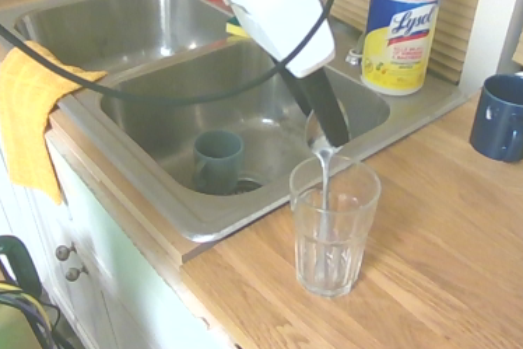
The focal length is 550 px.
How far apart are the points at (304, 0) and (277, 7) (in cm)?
2.0
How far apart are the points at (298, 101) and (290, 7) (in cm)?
18.3
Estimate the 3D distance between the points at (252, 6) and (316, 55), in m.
0.06
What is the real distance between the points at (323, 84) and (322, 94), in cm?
0.9
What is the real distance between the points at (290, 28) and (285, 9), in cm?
1.4
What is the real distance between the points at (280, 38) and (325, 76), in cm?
7.8
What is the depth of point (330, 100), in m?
0.47
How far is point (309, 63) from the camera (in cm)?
40.4
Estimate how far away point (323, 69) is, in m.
0.45
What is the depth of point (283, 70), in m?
0.55
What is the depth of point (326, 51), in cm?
40.2
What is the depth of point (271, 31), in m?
0.39
